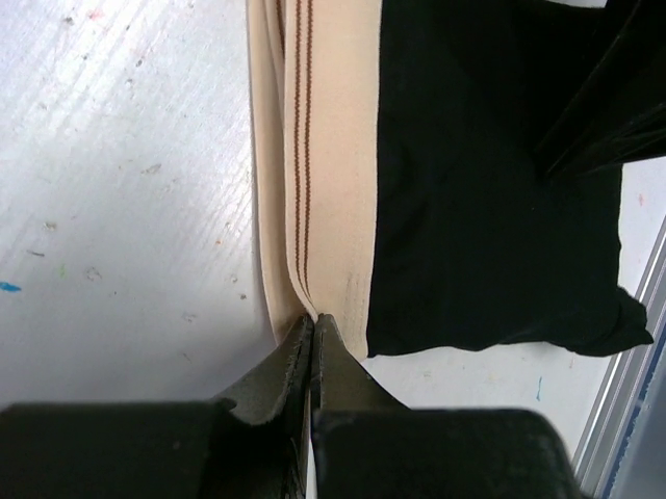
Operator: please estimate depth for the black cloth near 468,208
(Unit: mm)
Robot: 185 millimeters
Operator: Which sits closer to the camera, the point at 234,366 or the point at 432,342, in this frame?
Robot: the point at 234,366
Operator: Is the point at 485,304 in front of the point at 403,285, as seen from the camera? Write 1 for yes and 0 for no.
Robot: 0
